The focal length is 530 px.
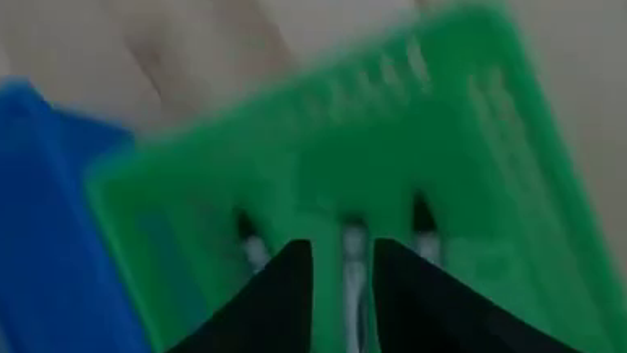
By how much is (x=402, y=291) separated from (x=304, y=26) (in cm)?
11.5

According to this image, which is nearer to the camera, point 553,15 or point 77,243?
point 553,15

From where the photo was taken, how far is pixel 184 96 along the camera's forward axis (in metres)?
0.188

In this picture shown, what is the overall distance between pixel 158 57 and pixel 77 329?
0.368 feet

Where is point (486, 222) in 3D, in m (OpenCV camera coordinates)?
(0.054, 0.014, 0.169)

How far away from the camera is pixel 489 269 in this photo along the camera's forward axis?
0.559 feet

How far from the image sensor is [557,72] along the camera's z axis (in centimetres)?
16.0

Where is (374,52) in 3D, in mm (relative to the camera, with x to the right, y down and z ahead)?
(13, -28, 117)

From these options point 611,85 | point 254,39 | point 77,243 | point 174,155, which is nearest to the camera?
point 174,155

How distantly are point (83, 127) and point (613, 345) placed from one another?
174 millimetres

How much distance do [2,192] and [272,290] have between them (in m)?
0.173

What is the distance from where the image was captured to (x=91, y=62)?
194 millimetres

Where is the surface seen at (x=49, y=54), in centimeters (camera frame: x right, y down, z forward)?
(-10.2, -4.7, 19.7)

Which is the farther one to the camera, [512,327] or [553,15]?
[553,15]

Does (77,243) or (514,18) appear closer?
(514,18)

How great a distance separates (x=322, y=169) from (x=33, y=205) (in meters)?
0.118

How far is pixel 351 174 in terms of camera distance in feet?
0.579

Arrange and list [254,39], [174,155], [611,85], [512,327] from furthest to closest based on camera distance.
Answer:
[254,39] > [611,85] > [174,155] > [512,327]

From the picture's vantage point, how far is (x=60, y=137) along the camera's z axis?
5.48 inches

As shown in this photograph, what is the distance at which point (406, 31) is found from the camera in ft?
0.381

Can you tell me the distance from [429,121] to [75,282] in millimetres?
148

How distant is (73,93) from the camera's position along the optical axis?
19.7 centimetres

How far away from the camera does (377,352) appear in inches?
6.99
